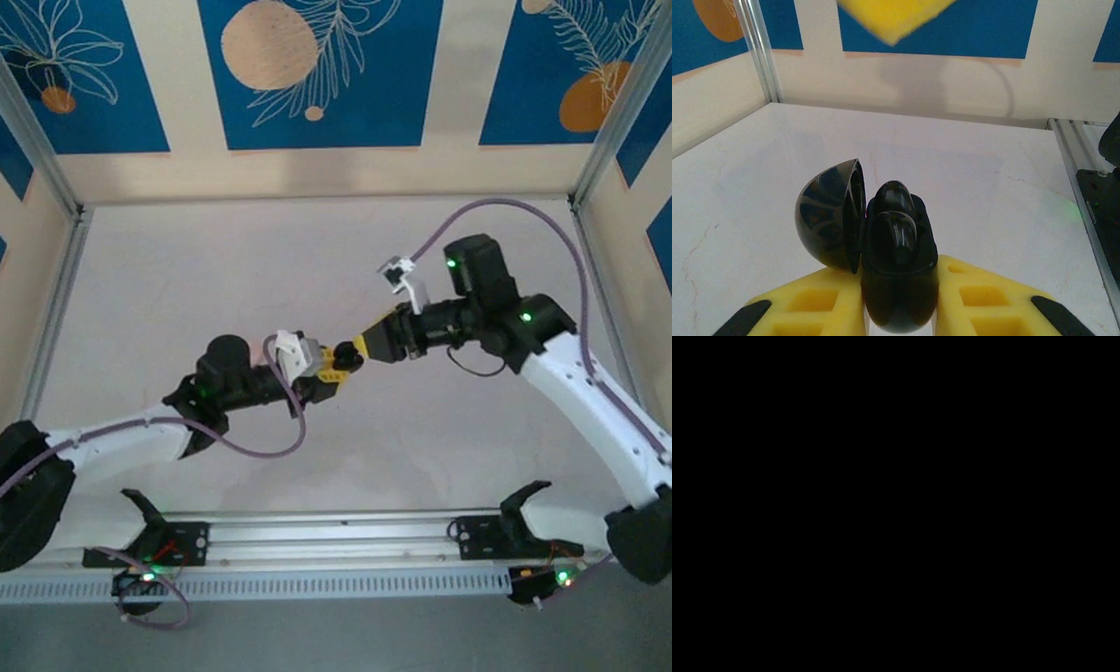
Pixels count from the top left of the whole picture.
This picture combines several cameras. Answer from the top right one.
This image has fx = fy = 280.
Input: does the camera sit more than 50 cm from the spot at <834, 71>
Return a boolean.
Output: True
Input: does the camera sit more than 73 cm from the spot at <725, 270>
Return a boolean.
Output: False
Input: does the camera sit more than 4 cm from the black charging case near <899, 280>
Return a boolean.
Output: True
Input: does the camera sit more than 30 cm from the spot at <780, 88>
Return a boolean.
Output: True
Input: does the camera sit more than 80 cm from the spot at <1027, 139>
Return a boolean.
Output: False
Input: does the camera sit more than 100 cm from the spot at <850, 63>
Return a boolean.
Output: False
